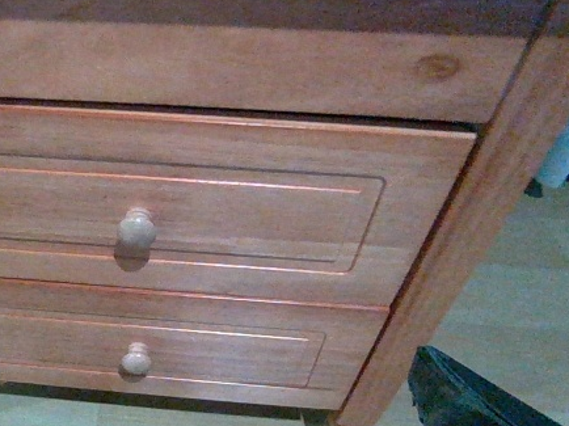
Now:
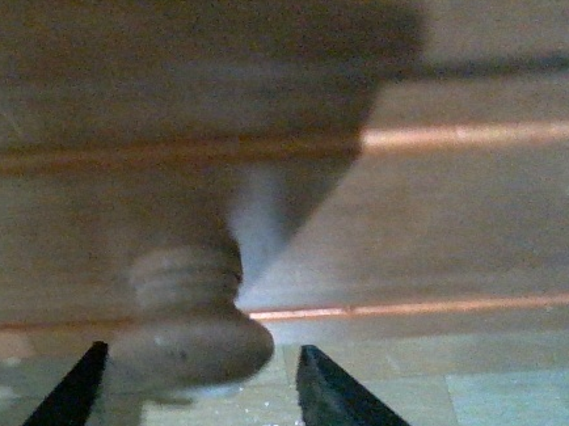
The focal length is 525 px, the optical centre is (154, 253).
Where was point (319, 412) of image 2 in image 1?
on the gripper
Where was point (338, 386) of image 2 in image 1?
on the gripper
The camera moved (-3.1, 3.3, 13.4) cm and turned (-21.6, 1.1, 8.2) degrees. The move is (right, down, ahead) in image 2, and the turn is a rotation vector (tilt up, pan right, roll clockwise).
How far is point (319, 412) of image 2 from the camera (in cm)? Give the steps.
Match in image 1: it moves with the camera, so can't triangulate
Depth ≈ 8.8 cm
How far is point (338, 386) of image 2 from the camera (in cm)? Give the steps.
Match in image 1: it moves with the camera, so can't triangulate
Depth ≈ 8.5 cm
